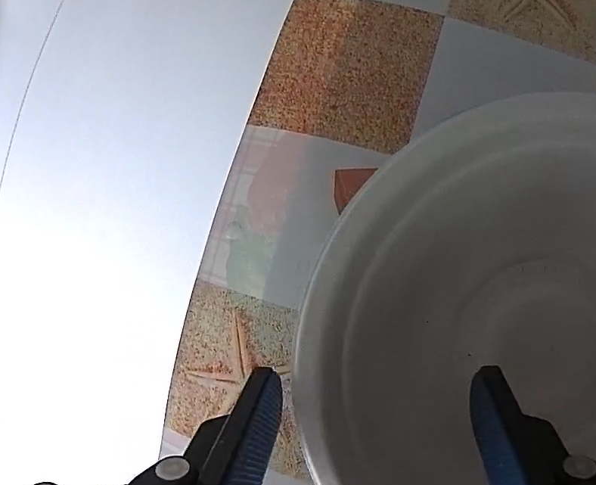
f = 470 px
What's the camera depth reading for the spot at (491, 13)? 17.3 cm.
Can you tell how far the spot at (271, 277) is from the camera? 18.9 cm.
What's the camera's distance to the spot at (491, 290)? 15.6 cm.
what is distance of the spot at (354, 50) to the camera 18.6 cm.
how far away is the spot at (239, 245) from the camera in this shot 19.3 cm.
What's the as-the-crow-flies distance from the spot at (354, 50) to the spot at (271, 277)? 10.1 cm.
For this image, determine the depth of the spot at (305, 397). 12.9 cm.
